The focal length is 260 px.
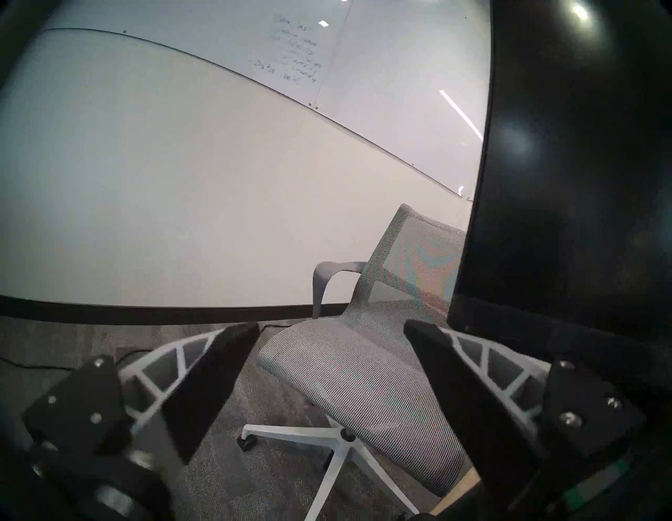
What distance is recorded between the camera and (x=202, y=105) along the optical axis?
3.123 feet

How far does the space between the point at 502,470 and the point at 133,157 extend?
1278 millimetres

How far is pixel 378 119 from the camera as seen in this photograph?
1453 millimetres

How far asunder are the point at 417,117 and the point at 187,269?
1.677 metres

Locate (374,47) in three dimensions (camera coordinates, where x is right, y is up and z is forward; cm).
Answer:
(21.8, 117.1, 124.2)

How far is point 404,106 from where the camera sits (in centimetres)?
151.4

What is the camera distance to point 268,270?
4.858ft

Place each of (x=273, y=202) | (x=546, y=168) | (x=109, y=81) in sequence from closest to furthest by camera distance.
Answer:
(x=546, y=168)
(x=109, y=81)
(x=273, y=202)

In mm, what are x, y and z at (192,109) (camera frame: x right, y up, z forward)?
(-583, 621, 937)

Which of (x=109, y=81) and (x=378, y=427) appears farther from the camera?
(x=109, y=81)

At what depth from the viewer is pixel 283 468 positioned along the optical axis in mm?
828

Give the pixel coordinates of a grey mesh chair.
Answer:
(382,345)

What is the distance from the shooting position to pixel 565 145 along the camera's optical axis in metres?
0.093

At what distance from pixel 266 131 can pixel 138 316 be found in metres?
1.092

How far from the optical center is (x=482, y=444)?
0.203ft

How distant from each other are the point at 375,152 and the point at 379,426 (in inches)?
57.80

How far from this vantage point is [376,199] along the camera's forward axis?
1.715m

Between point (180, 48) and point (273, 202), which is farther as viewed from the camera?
point (273, 202)
